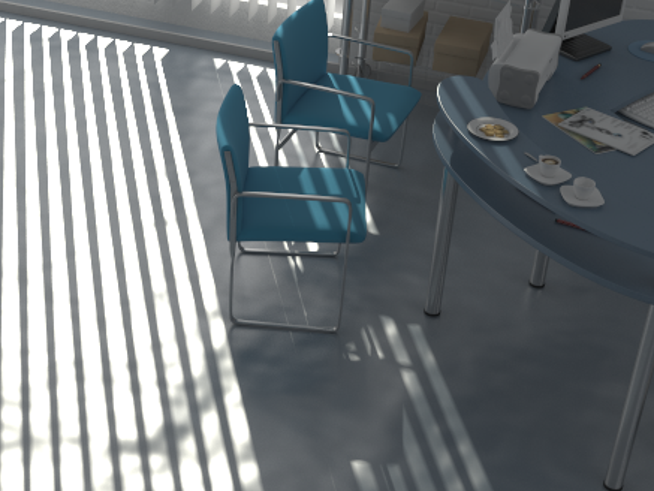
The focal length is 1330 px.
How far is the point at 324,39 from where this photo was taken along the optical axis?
5.62 meters

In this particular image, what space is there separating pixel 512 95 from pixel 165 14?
2.88 meters

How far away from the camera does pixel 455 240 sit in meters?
5.37

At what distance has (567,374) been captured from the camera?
15.2 feet

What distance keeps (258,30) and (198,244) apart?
80.9 inches

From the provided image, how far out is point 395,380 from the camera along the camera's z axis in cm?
454

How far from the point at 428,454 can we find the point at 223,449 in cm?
65

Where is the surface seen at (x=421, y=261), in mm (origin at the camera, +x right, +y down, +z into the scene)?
(371, 63, 5216)

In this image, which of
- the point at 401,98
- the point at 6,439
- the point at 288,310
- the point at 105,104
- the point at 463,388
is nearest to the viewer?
the point at 6,439

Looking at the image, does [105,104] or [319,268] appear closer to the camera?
[319,268]

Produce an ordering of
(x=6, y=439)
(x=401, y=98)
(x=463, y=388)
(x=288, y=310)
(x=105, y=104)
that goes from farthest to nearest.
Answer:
(x=105, y=104), (x=401, y=98), (x=288, y=310), (x=463, y=388), (x=6, y=439)

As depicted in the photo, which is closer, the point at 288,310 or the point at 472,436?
the point at 472,436

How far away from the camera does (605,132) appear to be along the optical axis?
14.9ft

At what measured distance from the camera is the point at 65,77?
21.0ft

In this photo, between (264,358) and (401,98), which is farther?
(401,98)

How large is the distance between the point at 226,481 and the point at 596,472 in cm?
118

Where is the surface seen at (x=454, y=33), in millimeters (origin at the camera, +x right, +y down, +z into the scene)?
(579, -958, 6097)

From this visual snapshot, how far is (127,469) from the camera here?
4.05 meters

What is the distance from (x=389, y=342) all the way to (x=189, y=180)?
1356 mm

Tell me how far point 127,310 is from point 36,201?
34.1 inches

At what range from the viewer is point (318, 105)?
5.42 meters

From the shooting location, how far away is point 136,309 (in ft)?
15.7

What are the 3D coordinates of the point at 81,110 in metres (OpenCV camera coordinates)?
(-1.12, -0.61, 6.11)
